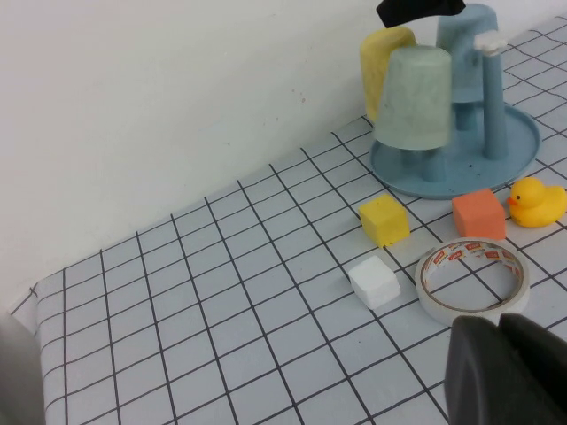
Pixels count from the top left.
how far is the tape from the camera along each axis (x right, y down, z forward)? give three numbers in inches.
6.2, 1.2, 19.5
